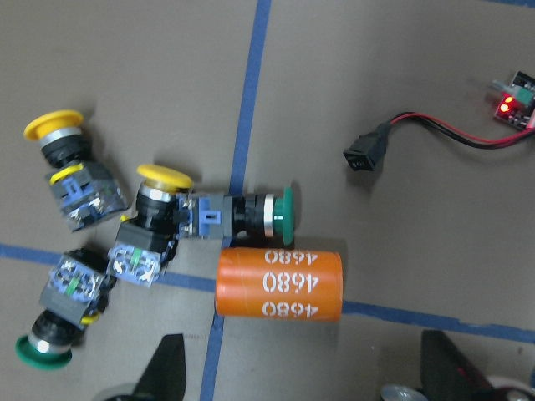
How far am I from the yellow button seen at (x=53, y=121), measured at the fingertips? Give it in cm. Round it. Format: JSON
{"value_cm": 22}
